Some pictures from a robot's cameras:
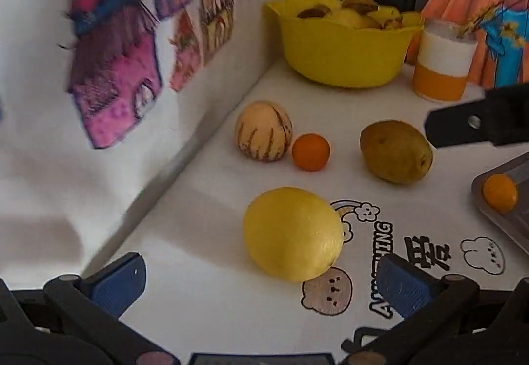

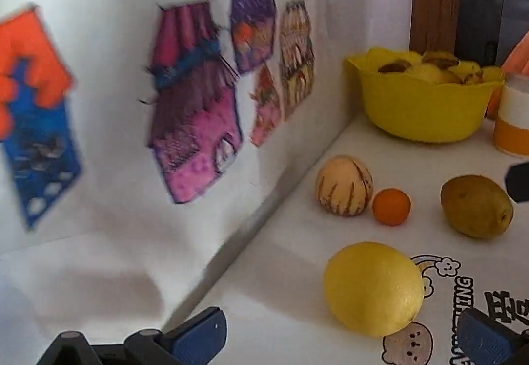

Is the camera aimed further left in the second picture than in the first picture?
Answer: yes
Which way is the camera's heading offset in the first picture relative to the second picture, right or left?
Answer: right
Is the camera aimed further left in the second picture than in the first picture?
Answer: yes
